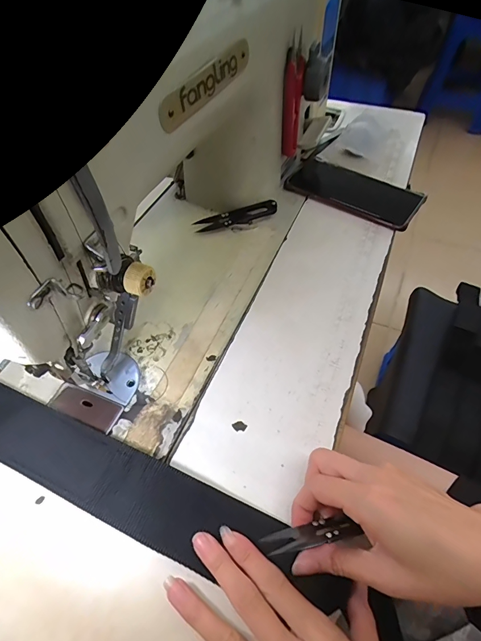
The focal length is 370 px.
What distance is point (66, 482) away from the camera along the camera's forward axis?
10.62 inches

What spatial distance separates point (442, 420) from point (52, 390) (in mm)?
736

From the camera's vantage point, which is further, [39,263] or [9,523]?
[9,523]

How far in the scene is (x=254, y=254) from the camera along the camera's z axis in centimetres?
41.7

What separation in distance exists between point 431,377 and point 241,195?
61.3 centimetres

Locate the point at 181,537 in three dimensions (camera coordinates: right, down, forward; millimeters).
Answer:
(-40, 146, 247)

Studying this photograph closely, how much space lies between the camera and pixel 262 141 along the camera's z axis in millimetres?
393

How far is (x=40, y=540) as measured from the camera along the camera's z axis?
25.6 centimetres

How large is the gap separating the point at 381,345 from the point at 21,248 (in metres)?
1.280

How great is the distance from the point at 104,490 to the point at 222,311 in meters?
0.187

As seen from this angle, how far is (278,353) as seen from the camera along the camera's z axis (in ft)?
1.112

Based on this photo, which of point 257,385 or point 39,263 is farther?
point 257,385

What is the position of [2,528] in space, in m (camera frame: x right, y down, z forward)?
(-0.167, 0.146, 0.259)

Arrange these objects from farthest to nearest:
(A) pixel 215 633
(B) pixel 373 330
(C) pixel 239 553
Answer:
(B) pixel 373 330 → (C) pixel 239 553 → (A) pixel 215 633

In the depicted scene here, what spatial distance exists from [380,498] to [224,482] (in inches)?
4.48

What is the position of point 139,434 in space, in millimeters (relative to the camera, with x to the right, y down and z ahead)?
(-82, 92, 298)

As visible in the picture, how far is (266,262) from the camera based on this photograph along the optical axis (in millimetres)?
407

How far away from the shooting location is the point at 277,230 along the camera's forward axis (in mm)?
440

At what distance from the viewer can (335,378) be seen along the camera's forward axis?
32.5cm

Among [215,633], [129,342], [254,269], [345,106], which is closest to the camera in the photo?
[215,633]

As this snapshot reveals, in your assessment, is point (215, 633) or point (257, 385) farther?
point (257, 385)

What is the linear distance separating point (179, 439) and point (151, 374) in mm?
66

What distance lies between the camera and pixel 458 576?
194 mm
